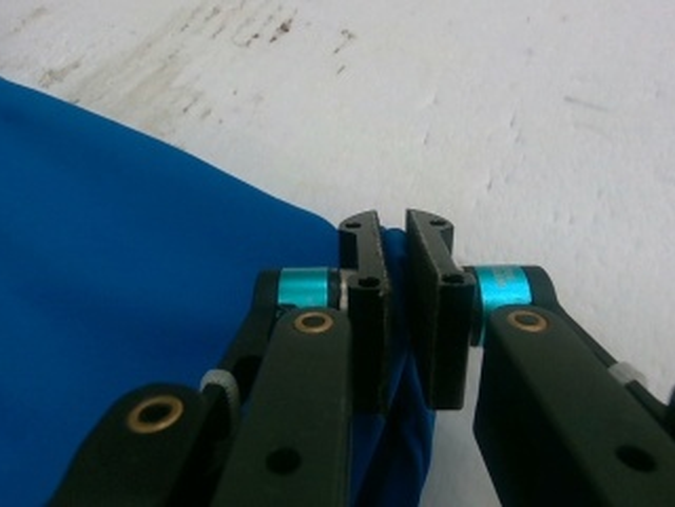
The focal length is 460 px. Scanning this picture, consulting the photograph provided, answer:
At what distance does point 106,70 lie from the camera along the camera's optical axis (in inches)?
8.62

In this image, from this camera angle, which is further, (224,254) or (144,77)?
(144,77)

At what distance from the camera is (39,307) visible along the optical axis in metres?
0.140

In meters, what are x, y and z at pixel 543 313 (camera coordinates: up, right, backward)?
(-0.010, 0.033, -0.072)

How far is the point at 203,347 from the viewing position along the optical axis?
11.9cm

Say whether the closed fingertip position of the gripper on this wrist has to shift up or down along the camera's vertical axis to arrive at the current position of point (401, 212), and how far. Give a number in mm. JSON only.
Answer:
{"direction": "up", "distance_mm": 19}

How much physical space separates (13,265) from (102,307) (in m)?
0.048

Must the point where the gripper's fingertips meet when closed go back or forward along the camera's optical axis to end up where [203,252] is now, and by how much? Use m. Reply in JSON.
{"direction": "forward", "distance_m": 0.028}

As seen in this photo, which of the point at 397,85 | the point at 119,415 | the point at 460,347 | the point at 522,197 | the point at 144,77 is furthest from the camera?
the point at 144,77

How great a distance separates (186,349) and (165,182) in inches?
2.70

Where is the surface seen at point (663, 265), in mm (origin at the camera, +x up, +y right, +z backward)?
(-3, 83, -114)

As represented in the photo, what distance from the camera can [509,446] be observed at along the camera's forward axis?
6.4cm

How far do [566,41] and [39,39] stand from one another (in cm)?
26.4

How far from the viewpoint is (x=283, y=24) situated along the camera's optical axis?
0.675 feet

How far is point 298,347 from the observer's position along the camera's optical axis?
65 millimetres

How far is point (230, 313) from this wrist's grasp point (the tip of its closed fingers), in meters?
0.042

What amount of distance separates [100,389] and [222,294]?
0.125 ft

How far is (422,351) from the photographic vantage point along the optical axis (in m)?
0.089

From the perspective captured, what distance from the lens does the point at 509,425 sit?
6.4 cm

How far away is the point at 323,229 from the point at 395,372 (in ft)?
0.170

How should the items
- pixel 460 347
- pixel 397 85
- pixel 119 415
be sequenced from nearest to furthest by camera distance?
pixel 119 415, pixel 460 347, pixel 397 85

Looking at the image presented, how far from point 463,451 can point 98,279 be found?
0.376 feet

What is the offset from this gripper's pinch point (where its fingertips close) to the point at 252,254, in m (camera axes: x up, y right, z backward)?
(0.006, -0.036, -0.022)

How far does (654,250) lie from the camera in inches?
4.59

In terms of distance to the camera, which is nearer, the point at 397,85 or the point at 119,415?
the point at 119,415

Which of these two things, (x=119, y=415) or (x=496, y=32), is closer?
(x=119, y=415)

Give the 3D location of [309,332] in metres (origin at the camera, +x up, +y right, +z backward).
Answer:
(-0.012, -0.004, -0.069)
